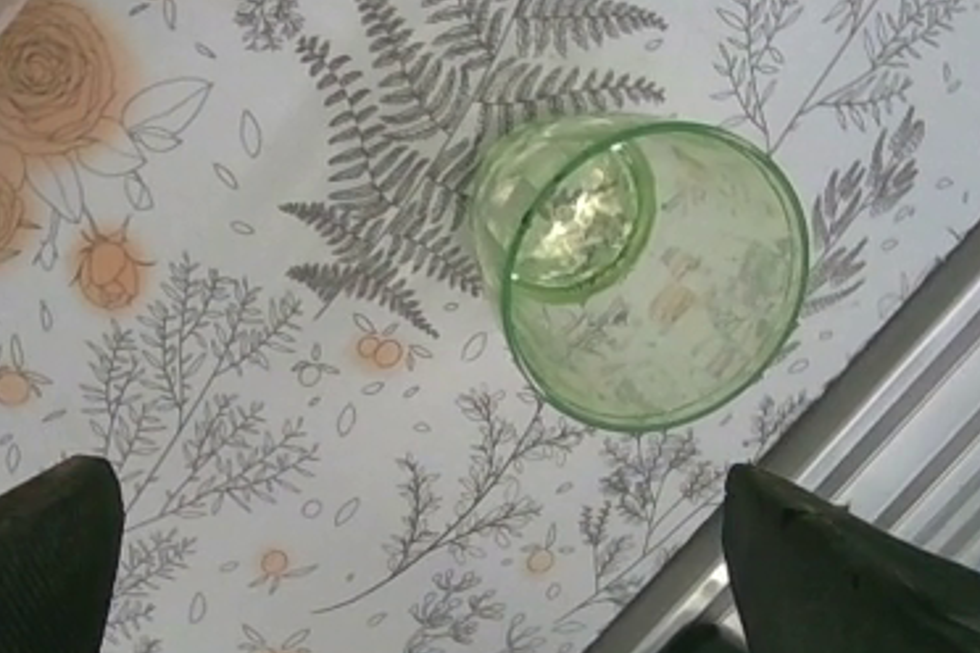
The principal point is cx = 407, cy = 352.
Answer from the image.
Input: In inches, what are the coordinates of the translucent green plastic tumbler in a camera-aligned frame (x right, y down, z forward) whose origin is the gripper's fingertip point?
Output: (2.7, -1.9, 6.2)
